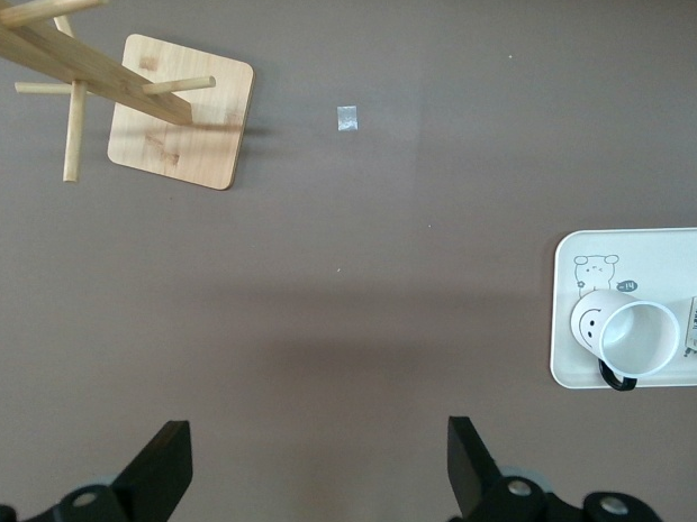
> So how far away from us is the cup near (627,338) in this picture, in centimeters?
about 57.9 cm
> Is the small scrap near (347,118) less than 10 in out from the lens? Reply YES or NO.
NO
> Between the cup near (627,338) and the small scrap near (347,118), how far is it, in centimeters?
about 47.3 cm
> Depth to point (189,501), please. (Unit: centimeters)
about 63.8 cm
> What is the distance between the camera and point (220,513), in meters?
about 0.640 m
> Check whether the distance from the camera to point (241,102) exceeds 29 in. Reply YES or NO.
NO
